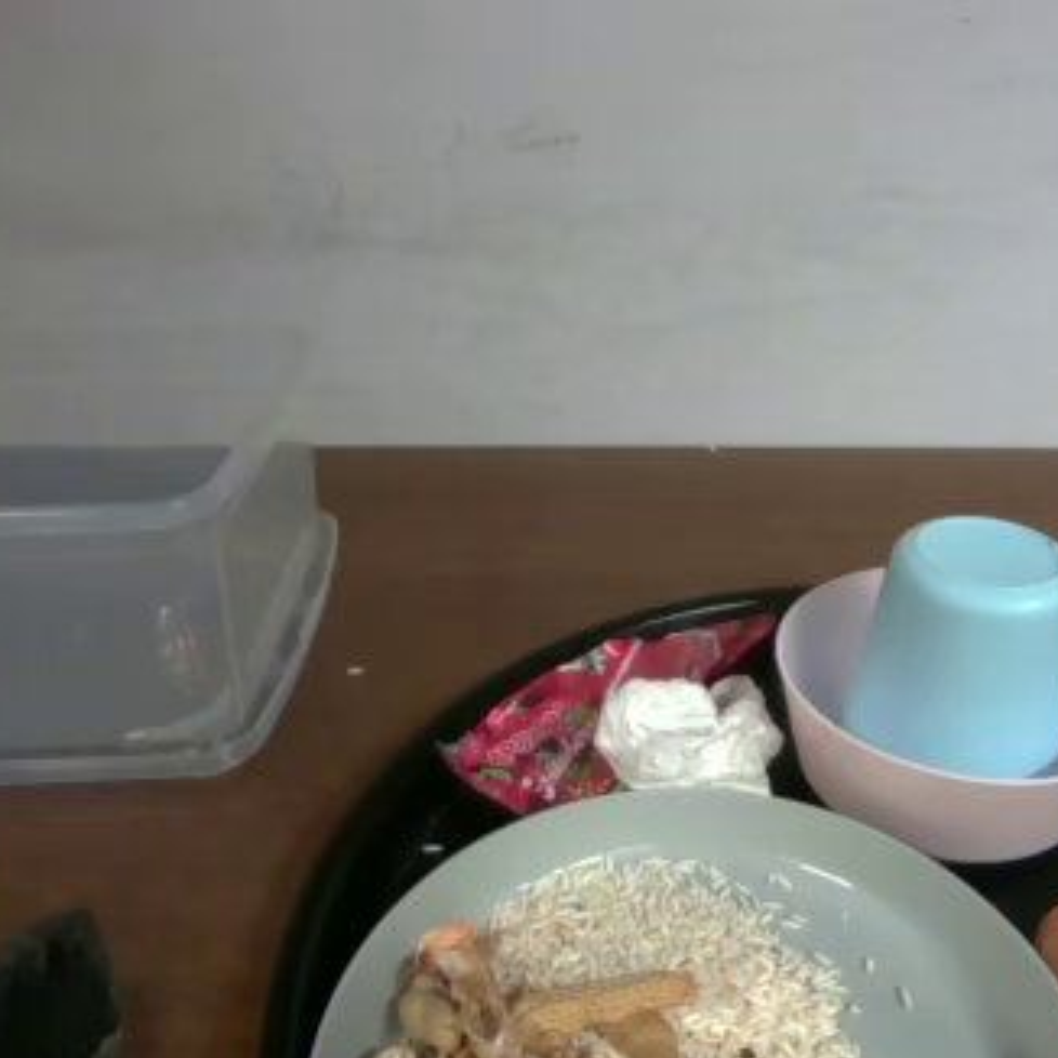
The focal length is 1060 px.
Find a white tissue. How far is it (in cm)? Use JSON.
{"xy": [686, 735], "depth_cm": 34.7}
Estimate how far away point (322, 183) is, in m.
0.549
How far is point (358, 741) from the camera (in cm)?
38.6
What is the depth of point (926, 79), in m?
0.525
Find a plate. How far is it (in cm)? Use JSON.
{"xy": [981, 1033], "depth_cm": 27.6}
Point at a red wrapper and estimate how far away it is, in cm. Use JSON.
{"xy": [527, 761], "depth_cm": 36.0}
